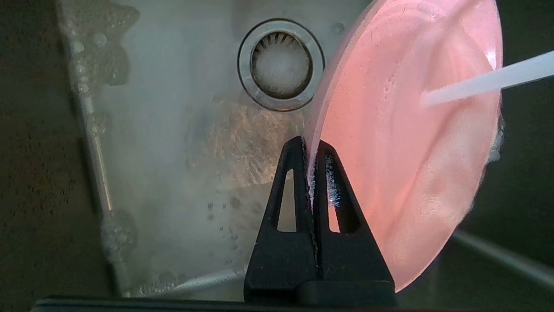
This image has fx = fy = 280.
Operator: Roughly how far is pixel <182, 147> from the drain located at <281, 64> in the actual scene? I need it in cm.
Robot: 16.4 cm
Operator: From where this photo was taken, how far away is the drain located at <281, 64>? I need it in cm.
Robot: 36.7 cm
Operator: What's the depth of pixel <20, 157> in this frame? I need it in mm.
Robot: 210 mm
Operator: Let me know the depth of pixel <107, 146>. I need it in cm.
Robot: 31.7 cm
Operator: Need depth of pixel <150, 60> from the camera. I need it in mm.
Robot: 321 mm
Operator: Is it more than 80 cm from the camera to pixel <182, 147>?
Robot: No
